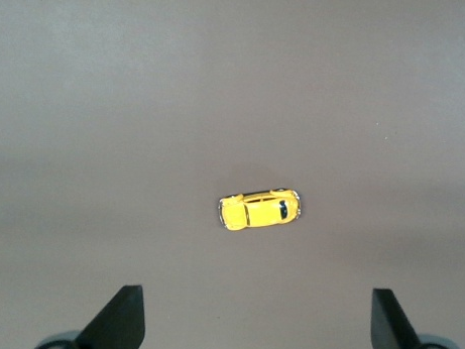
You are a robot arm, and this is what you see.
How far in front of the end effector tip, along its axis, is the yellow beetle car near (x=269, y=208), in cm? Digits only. 35.3
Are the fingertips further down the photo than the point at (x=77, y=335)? no
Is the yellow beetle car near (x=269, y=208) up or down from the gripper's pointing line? down
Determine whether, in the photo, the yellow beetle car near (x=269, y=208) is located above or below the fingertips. above
